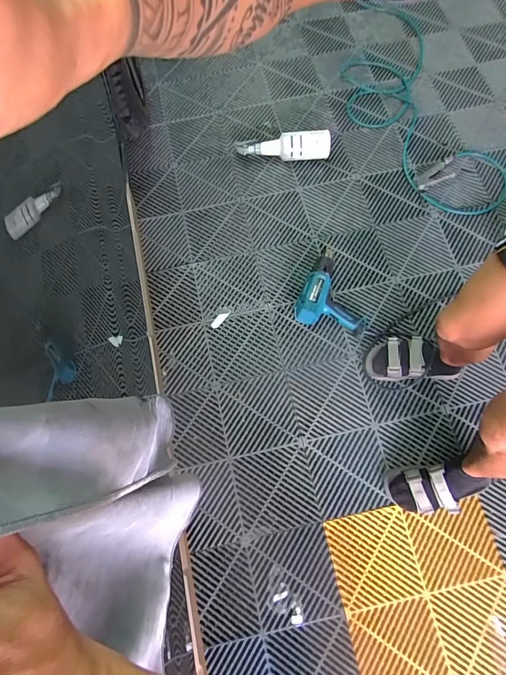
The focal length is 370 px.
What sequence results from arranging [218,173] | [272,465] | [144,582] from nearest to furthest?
[144,582]
[272,465]
[218,173]

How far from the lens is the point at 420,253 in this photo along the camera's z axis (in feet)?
3.99

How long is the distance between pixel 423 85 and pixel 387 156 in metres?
0.42

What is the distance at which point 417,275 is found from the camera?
118.3cm

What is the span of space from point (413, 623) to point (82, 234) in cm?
145.3

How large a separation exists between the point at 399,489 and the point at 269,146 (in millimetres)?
1150

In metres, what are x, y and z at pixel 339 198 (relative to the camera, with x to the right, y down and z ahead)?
(0.297, -0.479, 1.291)

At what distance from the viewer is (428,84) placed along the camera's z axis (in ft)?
4.88

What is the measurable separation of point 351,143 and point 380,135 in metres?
0.11

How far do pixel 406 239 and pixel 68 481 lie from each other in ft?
4.17

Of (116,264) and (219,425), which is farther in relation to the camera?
(116,264)

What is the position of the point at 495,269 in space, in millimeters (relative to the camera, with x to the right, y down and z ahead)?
(356, -100, 548)

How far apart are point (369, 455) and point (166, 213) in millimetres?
1016

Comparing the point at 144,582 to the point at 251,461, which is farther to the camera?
the point at 251,461

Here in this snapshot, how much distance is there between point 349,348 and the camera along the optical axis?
1.10 metres

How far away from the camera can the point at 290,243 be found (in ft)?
4.07

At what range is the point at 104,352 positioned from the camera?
1098mm

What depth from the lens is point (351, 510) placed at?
3.210ft

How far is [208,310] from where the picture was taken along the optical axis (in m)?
1.17

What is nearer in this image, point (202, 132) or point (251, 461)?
point (251, 461)

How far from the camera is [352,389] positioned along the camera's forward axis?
1076mm

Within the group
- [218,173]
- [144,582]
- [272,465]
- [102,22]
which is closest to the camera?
[102,22]

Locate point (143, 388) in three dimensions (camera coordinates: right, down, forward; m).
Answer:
(-0.322, 0.151, 1.090)
